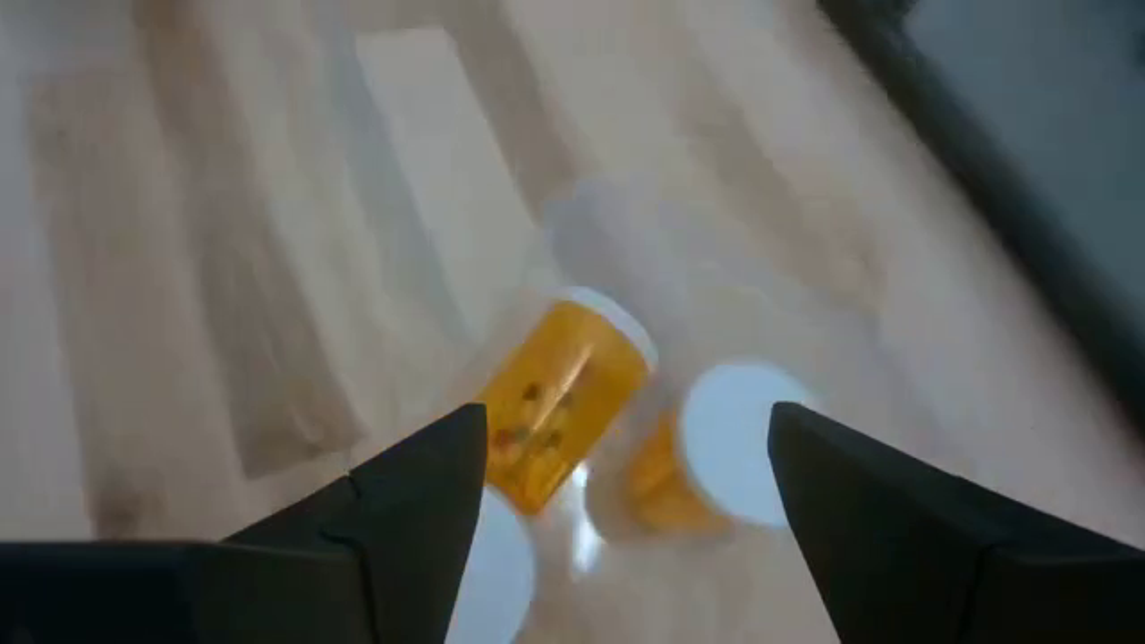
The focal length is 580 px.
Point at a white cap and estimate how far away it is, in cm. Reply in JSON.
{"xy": [737, 392], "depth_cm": 15.9}
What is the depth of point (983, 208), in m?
0.296
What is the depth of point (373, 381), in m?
0.213
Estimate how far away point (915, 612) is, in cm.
6.7
